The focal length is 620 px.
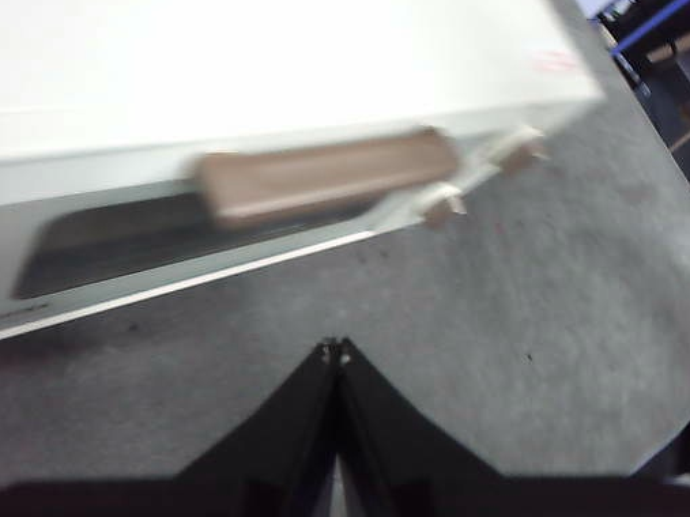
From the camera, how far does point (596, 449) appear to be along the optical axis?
540mm

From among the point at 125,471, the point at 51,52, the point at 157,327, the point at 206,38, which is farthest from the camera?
the point at 157,327

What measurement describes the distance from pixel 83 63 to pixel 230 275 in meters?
0.24

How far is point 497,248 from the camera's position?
585 millimetres

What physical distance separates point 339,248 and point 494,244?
7.16 inches

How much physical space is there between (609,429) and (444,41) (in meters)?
0.41

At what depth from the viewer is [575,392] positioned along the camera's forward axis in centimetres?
55.7

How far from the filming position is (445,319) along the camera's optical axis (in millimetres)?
507

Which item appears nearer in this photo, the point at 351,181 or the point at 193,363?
the point at 351,181

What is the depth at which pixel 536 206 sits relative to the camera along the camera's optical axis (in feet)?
2.13

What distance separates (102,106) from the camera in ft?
0.59

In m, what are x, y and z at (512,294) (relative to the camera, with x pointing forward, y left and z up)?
(0.568, -0.152, -0.033)

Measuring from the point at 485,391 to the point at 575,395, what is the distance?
0.11 meters

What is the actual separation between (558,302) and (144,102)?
0.50 meters

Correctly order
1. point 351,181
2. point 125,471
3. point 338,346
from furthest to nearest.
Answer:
point 125,471, point 351,181, point 338,346

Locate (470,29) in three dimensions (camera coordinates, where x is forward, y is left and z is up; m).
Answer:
(0.310, -0.063, 0.116)

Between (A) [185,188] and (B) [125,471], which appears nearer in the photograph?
(A) [185,188]

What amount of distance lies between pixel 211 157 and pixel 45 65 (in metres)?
0.06

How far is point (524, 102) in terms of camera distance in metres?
0.31

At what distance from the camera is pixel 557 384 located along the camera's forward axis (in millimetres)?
548

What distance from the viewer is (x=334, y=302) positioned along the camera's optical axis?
1.483ft

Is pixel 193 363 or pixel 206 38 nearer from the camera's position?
pixel 206 38

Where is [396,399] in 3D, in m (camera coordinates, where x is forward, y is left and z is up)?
(0.102, -0.008, -0.023)
